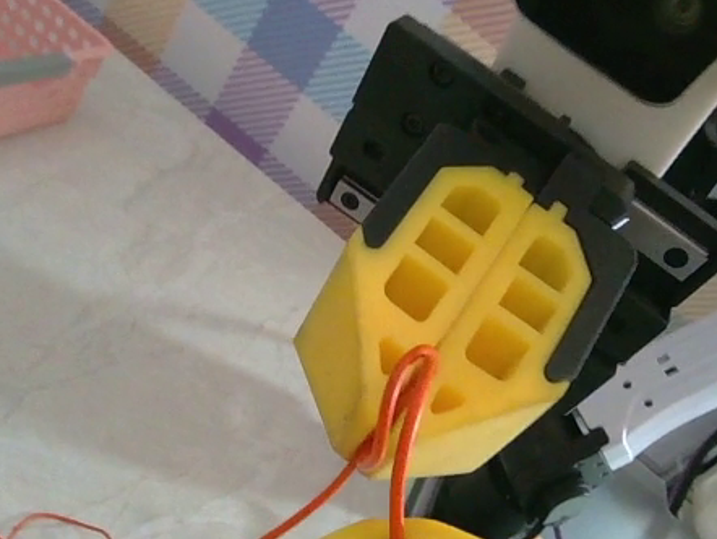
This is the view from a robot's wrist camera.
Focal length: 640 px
Where along the depth axis is the point at (x=261, y=401), counting from the camera? Measure in m.
Answer: 0.486
How much deeper does the point at (x=150, y=153) sit in the image than the point at (x=414, y=181)? Measure in m.
Answer: 0.511
Need depth of the point at (x=169, y=304) from the camera. Measure in m.
Answer: 0.506
The point at (x=171, y=421) from the point at (x=150, y=153), distance? Measure in m.
Answer: 0.310
Camera-to-point at (x=310, y=332) range? Measure in m.
Answer: 0.130
